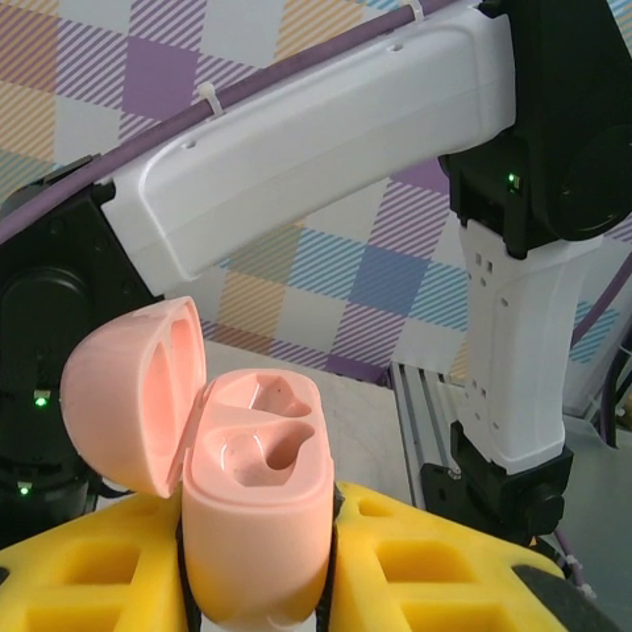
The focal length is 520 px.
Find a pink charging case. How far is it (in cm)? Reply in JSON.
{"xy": [245, 444], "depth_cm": 7.8}
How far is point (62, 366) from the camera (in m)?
0.215
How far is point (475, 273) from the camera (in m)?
0.320
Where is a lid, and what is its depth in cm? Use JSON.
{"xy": [134, 378], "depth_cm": 6.4}
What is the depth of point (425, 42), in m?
0.205
